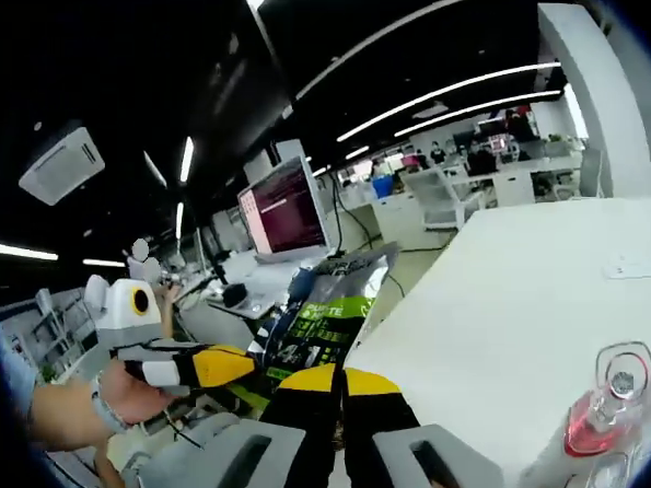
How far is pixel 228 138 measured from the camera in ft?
1.780

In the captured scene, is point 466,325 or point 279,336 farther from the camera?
point 466,325

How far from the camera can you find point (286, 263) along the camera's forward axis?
2.001ft

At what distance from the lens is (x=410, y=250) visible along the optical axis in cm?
275.4

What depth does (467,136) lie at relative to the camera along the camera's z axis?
11.667 ft

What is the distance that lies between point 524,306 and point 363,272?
32.3 cm

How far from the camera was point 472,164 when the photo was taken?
2101 mm

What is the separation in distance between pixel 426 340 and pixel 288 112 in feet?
1.477

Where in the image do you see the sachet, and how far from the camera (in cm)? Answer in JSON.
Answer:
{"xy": [334, 306], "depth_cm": 14.7}

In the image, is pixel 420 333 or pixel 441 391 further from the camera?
pixel 420 333

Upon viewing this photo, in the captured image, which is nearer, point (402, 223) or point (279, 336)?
point (279, 336)

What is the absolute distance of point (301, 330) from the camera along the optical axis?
15.1cm

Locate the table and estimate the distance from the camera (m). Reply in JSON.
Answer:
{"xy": [502, 299], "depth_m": 0.310}

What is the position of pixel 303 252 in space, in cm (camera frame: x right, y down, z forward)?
(-5.6, 2.1, 58.9)

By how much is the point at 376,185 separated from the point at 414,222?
2.336 feet

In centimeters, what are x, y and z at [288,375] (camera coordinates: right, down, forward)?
(-2.6, 8.8, 13.6)

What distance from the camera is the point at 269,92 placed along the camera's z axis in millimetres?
363

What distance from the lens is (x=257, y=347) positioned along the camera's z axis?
0.550 ft

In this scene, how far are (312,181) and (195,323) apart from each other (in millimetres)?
1332
